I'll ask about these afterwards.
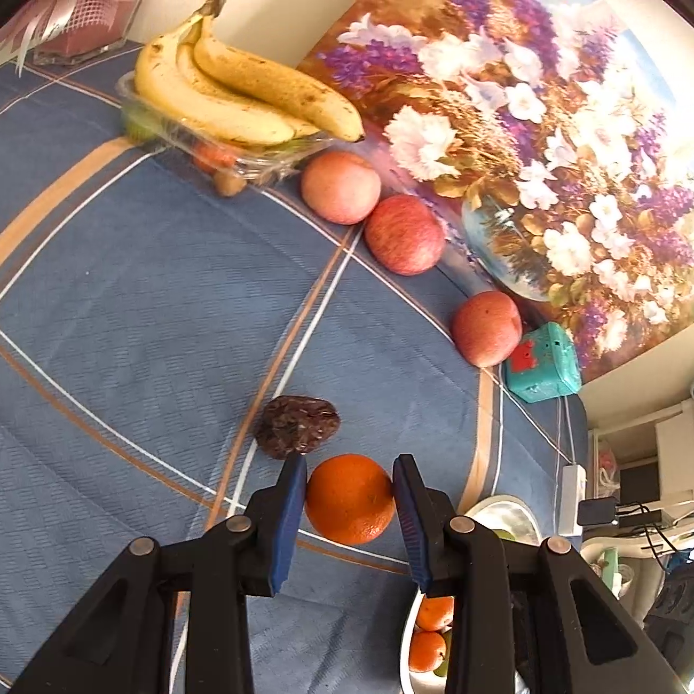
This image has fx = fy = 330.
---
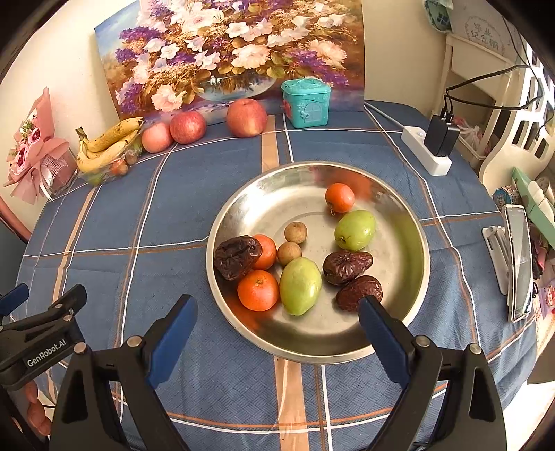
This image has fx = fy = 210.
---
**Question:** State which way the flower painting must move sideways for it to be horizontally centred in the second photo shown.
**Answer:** right

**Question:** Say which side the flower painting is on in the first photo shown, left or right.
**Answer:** right

